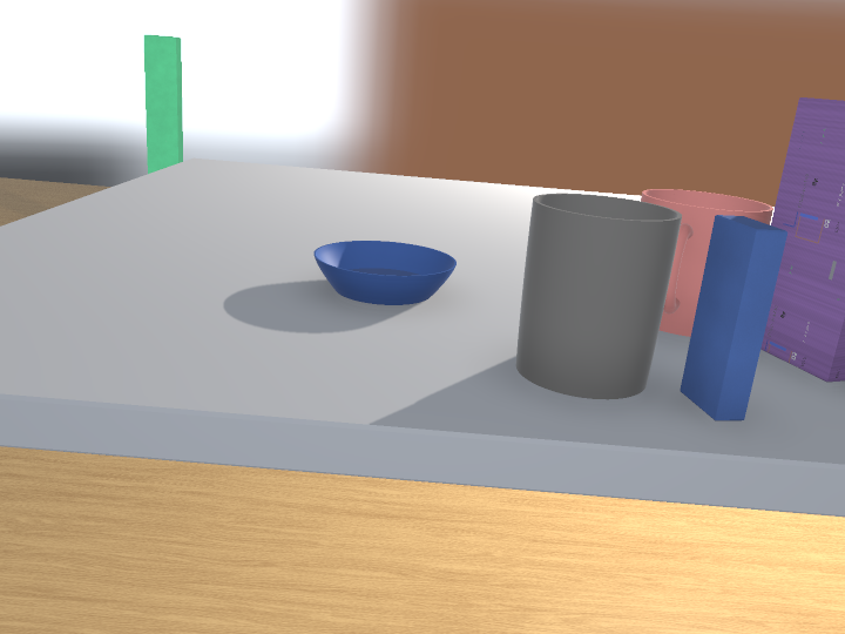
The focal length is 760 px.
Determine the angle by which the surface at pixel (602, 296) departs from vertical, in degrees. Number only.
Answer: 1
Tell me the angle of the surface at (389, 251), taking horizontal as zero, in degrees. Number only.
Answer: 61
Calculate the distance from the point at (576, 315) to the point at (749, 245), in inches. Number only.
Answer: 3.8
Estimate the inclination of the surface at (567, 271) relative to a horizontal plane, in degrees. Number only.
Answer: 89
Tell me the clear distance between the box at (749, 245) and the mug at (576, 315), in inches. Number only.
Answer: 0.7
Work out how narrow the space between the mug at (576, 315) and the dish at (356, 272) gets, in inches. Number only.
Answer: 3.9
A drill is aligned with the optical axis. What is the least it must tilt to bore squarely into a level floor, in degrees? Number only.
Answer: 72
